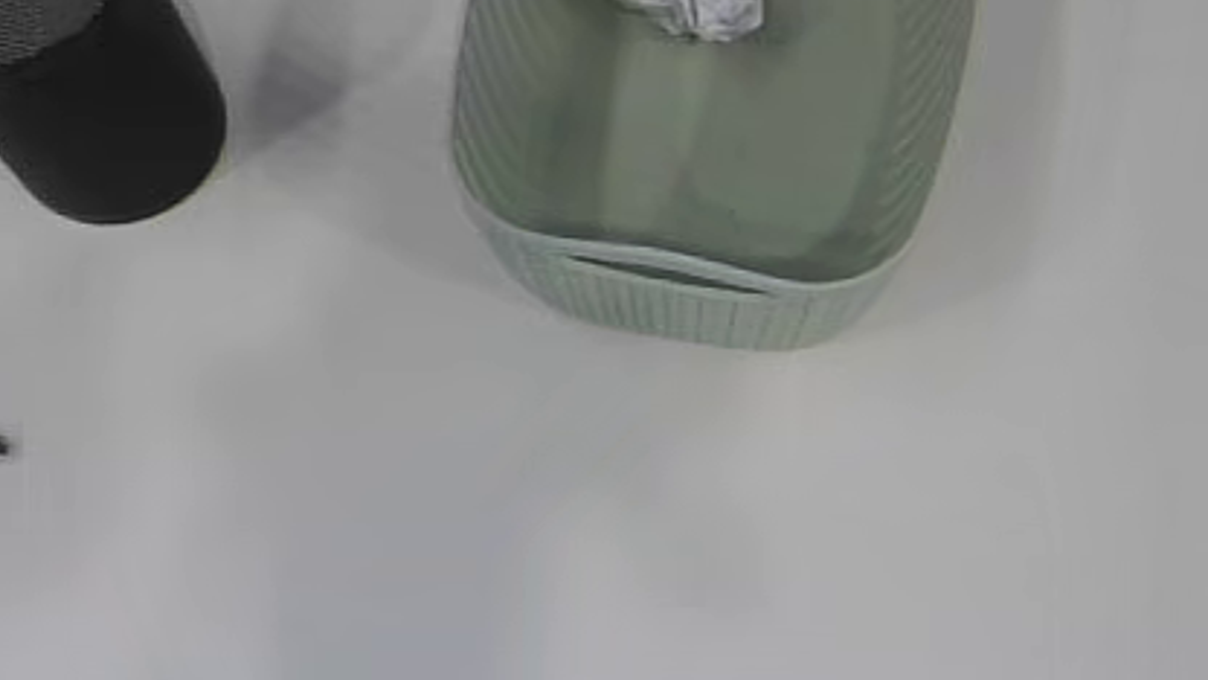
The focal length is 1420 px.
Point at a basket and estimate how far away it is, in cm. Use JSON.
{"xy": [672, 190], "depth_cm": 52.5}
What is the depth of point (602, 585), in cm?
48.1
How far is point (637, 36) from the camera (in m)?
0.541
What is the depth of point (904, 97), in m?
0.520
